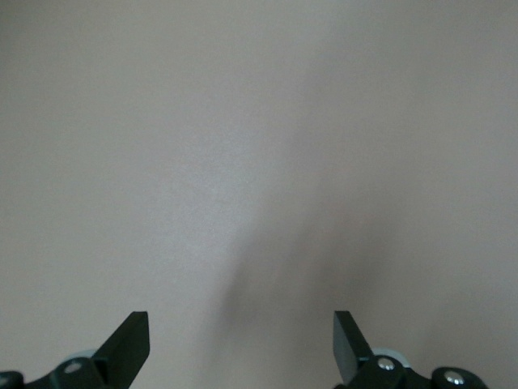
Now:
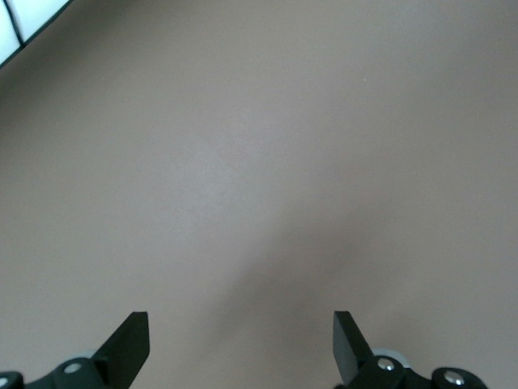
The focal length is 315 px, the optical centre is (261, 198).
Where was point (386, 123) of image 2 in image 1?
[354, 45]
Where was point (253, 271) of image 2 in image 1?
[247, 304]
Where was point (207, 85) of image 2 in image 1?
[101, 77]
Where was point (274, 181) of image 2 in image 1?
[233, 171]
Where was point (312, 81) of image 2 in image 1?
[238, 24]
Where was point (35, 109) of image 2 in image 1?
out of view
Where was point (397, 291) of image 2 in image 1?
[452, 262]
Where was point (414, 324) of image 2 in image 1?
[493, 299]
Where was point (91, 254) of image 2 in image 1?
[14, 361]
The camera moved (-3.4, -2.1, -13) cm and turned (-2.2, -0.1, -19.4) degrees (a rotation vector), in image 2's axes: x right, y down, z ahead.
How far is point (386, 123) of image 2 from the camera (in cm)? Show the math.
In image 1: (354, 45)
Lens distortion: small
Without the rotation = (354, 45) rotated by (2.2, 0.1, 19.4) degrees = (405, 71)
Parallax in y = 71 − 123 = -52 px
Pixels from centre = 71 − 198 = -127 px
Depth = (focal length × move down − pixels from centre × move ahead) ÷ parallax = (315 × (-2.1) − (-127) × (-13)) ÷ (-52) = (-661.5 − 1651) ÷ (-52) = -2312.5 ÷ (-52) = 44.5 cm
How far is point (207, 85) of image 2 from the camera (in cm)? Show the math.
In image 1: (101, 77)
Lens distortion: small
Without the rotation = (101, 77) rotated by (2.2, 0.1, 19.4) degrees = (151, 16)
Parallax in y = 16 − 85 = -69 px
Pixels from centre = 16 − 198 = -182 px
Depth = (focal length × move down − pixels from centre × move ahead) ÷ parallax = (315 × (-2.1) − (-182) × (-13)) ÷ (-69) = (-661.5 − 2366) ÷ (-69) = -3027.5 ÷ (-69) = 43.9 cm
